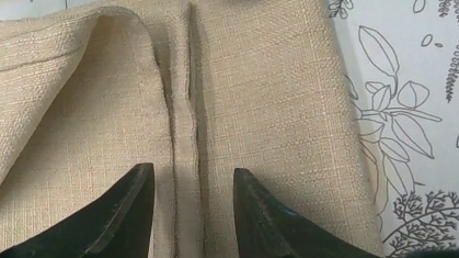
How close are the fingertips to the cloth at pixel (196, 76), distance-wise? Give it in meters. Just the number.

0.04

